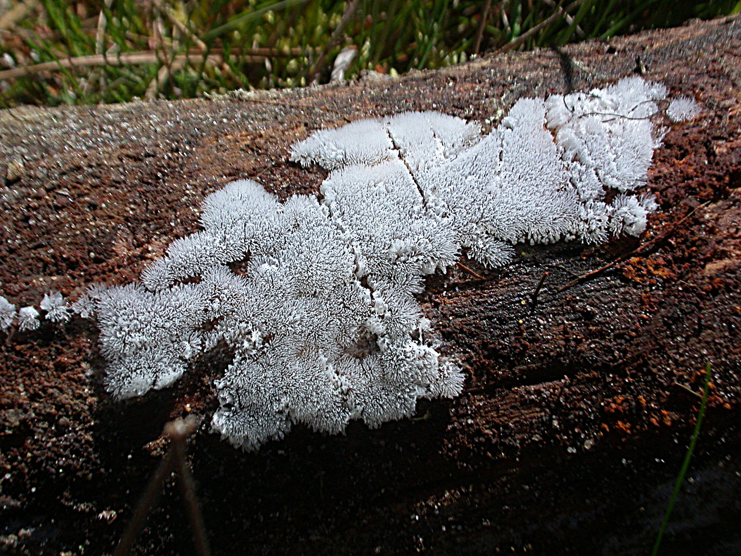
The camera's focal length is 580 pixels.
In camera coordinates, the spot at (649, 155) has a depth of 0.069 m.
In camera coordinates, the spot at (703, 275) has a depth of 0.065 m.
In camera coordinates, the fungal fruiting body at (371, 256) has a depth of 0.065 m.
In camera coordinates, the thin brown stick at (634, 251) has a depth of 0.066 m.
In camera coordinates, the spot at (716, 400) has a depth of 0.062 m.
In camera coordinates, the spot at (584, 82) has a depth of 0.074 m.
